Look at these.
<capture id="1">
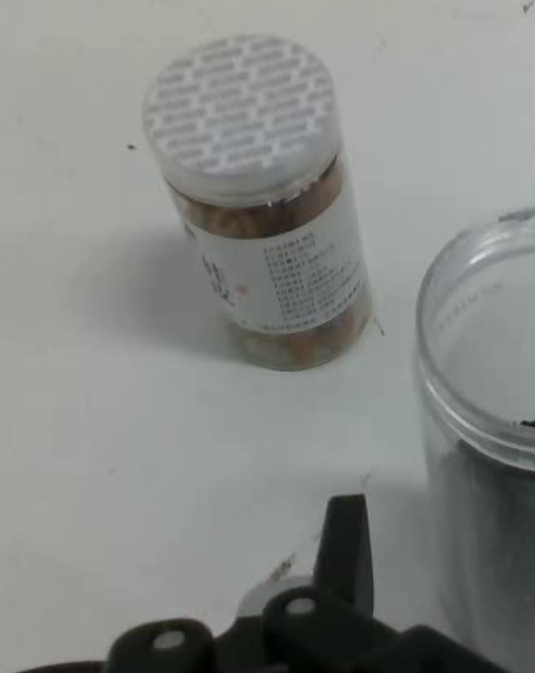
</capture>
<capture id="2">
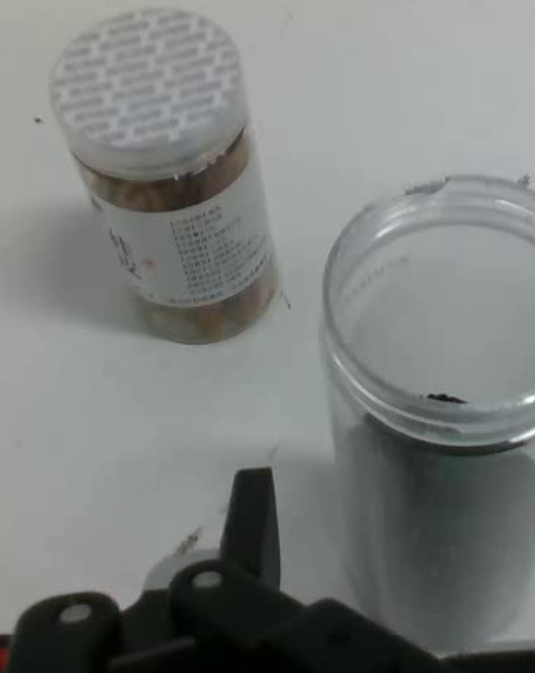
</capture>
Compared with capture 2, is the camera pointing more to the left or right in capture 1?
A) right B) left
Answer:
B)
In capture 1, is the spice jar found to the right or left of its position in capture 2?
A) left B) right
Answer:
B)
